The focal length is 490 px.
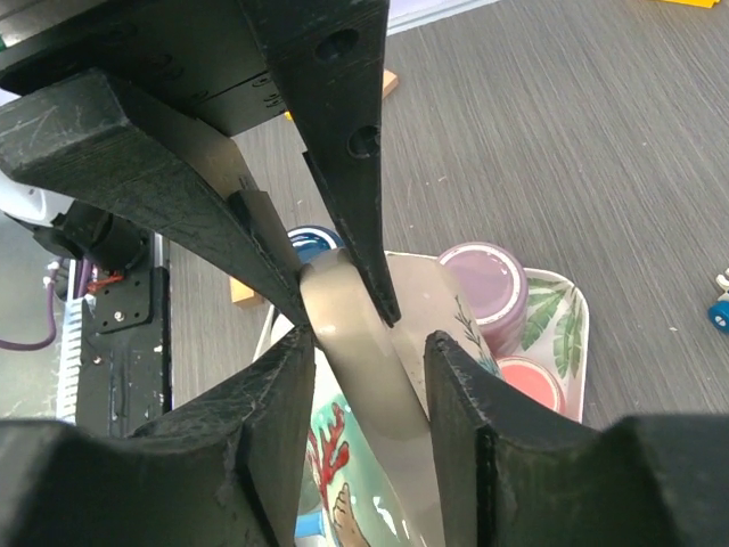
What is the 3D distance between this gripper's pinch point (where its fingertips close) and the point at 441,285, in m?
0.058

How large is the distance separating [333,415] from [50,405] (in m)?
0.517

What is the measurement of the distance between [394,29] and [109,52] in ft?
2.148

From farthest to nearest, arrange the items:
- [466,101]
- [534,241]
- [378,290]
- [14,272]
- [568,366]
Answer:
[14,272], [466,101], [534,241], [568,366], [378,290]

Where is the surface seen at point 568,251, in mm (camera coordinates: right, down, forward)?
(203, -22, 482)

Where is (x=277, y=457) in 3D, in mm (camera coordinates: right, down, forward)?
(-16, 34, 91)

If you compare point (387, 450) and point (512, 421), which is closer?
point (512, 421)

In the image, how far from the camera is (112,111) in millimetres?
76

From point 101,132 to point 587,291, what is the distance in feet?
1.515

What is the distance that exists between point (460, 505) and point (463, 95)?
1.887 ft

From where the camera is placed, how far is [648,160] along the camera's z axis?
0.500m

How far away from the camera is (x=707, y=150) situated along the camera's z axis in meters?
0.489

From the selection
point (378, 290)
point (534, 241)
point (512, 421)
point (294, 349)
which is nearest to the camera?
point (512, 421)

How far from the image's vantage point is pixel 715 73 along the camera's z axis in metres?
0.522

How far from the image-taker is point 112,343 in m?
0.556

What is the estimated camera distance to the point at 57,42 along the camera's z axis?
73 mm

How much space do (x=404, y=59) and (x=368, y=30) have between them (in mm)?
601

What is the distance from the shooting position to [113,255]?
559 millimetres

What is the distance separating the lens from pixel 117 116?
77 mm

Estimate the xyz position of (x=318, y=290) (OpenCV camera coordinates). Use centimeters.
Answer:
(-1.3, 0.5, 14.4)

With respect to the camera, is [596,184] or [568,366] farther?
[596,184]

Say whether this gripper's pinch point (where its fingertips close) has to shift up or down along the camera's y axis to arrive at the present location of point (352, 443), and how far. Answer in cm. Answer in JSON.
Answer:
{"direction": "down", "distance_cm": 3.5}

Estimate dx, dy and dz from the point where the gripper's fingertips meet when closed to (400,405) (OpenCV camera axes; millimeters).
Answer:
(9, 17, -11)

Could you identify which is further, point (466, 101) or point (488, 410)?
point (466, 101)

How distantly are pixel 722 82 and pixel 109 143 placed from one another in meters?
0.637

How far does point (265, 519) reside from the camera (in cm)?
8.3

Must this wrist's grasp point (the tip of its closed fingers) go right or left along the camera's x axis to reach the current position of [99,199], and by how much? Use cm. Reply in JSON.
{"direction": "left", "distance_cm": 5.1}
